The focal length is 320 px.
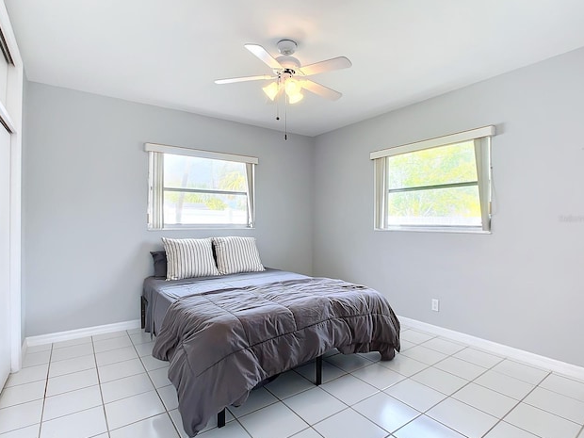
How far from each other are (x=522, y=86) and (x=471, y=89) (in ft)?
1.41

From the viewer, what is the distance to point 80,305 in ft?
10.6

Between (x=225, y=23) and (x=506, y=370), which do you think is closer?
(x=225, y=23)

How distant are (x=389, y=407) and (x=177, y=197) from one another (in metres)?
3.07

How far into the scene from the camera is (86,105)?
10.7 feet

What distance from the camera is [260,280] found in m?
3.23

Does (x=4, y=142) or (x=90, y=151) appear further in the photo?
(x=90, y=151)

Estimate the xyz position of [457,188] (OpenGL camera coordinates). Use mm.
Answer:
(1682, 306, -3211)

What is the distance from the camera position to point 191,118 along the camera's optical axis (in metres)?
3.90

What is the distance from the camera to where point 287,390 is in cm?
222

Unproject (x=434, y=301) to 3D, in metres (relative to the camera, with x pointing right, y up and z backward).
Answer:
(1.52, -0.88, -3.36)

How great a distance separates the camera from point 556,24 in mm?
2127

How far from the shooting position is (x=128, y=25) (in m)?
2.16

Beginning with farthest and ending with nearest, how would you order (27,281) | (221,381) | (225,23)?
1. (27,281)
2. (225,23)
3. (221,381)

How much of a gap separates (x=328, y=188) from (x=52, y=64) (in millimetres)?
3404

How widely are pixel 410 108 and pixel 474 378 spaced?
8.99 ft

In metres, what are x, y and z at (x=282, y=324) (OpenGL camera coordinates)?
(-0.06, -0.70, -2.09)

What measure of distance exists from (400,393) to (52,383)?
2.48m

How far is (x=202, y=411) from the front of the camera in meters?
1.68

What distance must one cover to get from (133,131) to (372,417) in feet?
11.5

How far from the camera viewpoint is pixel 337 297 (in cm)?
250

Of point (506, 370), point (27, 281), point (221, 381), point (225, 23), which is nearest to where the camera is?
point (221, 381)

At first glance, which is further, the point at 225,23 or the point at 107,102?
the point at 107,102
